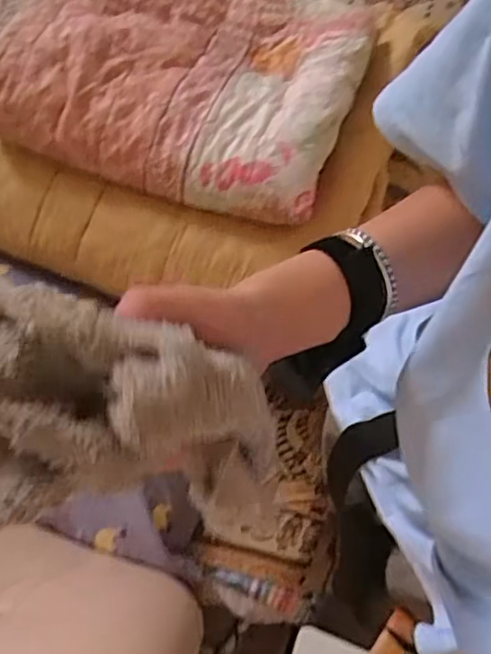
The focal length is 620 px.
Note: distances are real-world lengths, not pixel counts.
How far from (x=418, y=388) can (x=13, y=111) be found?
68.6cm

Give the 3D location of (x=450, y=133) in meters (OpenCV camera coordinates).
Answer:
(0.116, -0.111, 0.346)

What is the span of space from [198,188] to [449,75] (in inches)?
20.25

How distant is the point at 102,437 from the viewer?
0.26 meters

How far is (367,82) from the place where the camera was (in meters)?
0.89

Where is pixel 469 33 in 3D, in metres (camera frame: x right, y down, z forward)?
(0.119, -0.156, 0.317)

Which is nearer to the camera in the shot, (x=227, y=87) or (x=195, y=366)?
(x=195, y=366)

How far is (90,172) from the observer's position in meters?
0.86

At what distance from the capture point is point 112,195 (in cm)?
83.0

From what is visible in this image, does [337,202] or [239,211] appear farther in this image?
[337,202]

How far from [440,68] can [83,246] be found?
0.62 m

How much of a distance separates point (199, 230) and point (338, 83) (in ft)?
0.94

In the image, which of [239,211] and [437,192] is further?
[239,211]

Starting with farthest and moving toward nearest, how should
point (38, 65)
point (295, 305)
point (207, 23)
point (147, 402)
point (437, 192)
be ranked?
1. point (207, 23)
2. point (38, 65)
3. point (437, 192)
4. point (295, 305)
5. point (147, 402)

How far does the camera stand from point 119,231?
83.6 centimetres

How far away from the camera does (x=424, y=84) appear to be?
1.168 ft

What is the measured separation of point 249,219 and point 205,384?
2.101ft

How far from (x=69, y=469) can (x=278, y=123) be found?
0.66 m

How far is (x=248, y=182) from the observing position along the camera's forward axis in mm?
796

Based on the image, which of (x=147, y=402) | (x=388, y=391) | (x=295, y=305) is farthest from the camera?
(x=388, y=391)

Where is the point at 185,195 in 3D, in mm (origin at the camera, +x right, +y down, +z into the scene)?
(-84, -184, 838)

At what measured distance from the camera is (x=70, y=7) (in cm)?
85.2

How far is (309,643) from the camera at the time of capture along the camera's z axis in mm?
898
